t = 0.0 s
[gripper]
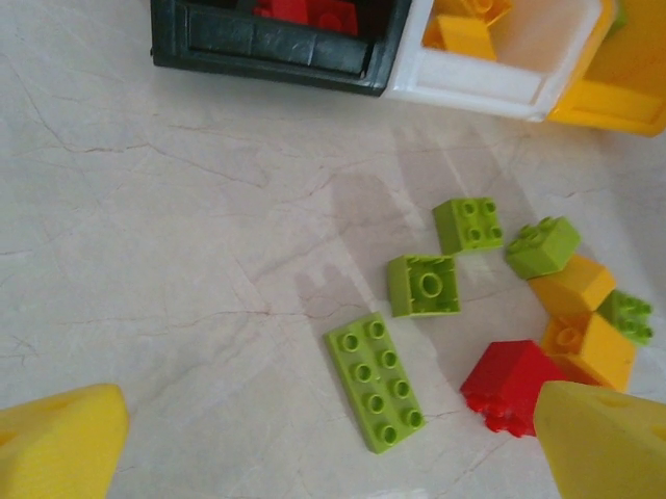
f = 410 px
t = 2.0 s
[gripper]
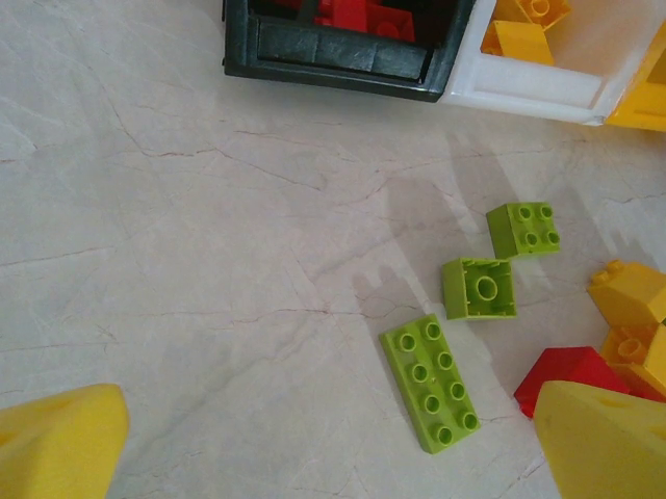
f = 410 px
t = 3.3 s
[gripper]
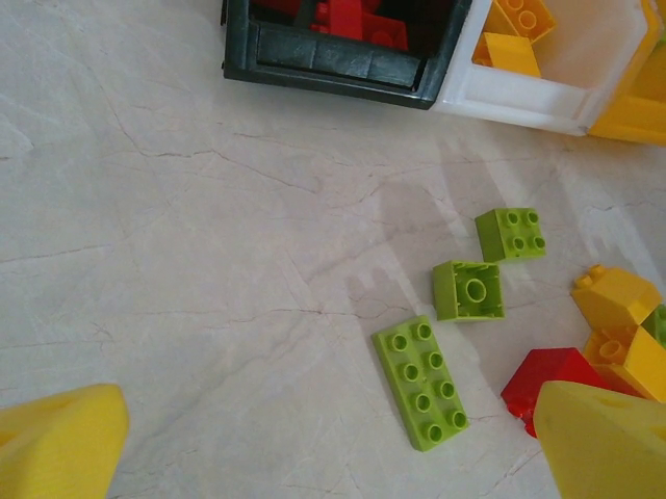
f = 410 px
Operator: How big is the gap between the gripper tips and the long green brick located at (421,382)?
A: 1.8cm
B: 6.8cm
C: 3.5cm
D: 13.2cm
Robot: D
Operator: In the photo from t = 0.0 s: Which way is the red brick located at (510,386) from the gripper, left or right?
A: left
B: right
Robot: B
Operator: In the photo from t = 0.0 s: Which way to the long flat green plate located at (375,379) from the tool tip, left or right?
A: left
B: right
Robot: B
